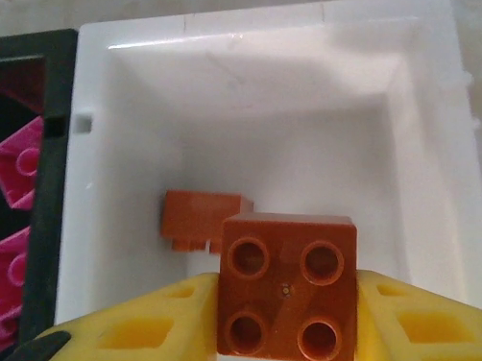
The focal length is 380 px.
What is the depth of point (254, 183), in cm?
18.5
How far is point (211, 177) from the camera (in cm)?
18.7
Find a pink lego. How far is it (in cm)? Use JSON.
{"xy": [1, 260], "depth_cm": 16.7}
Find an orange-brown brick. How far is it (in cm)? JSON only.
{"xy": [287, 281], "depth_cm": 8.4}
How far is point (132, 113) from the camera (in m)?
0.14
